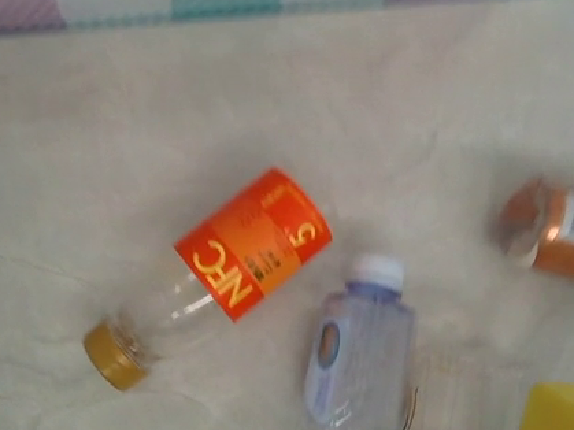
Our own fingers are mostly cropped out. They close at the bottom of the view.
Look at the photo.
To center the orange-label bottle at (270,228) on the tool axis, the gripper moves 0.012 m to the right and 0.068 m down.
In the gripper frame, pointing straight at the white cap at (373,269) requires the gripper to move down.
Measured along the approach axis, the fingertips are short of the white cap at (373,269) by 0.193 m.
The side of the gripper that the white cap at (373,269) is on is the right.
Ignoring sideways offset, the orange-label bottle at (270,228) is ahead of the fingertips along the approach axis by 0.195 m.
